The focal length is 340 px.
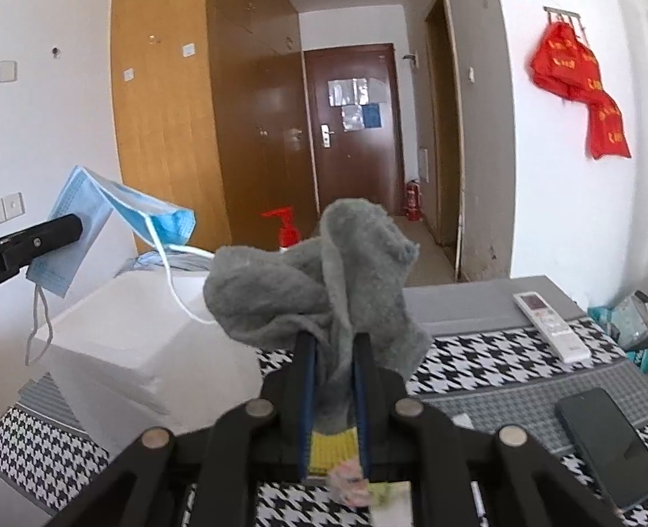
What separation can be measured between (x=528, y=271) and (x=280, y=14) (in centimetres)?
286.1

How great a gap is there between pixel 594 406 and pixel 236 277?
0.399 m

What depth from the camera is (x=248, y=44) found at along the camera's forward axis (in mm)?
1762

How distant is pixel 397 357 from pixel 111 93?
1.900m

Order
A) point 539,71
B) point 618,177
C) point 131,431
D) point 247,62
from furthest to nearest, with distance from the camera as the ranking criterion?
point 247,62 > point 618,177 > point 539,71 > point 131,431

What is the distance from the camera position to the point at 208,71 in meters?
1.293

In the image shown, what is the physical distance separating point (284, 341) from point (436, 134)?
2868mm

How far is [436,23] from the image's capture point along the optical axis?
2.146 meters

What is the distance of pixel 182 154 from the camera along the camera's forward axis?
4.758 feet

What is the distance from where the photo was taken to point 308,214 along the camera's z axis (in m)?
3.515

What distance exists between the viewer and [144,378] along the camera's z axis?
211 millimetres

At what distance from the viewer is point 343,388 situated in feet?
0.363

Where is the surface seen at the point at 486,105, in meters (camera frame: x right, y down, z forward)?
(0.794, -0.768, 1.409)

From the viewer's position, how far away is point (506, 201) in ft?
4.462

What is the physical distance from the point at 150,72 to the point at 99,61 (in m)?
0.319

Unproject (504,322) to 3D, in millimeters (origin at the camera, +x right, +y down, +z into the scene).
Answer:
(285, 96, 483)

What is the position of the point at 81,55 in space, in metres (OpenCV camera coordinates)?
(-1.161, -0.967, 1.080)

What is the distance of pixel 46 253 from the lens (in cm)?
15.9

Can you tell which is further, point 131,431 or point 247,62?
point 247,62

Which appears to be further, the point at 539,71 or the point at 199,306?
the point at 539,71

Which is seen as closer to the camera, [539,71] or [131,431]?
[131,431]

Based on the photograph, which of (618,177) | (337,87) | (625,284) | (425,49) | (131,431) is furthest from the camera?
(337,87)

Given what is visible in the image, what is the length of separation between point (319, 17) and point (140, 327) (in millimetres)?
4153
